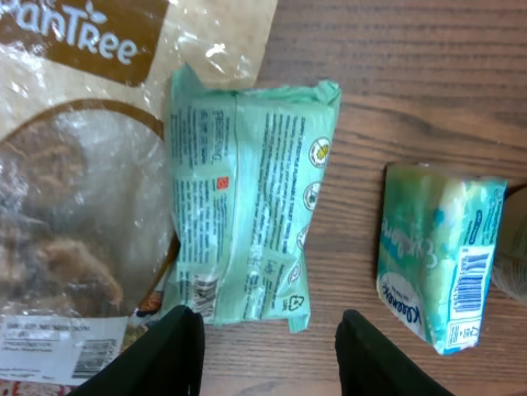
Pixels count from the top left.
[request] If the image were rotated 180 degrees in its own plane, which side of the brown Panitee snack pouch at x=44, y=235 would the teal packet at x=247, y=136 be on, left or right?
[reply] left
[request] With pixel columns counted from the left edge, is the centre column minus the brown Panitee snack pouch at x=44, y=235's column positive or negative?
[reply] positive
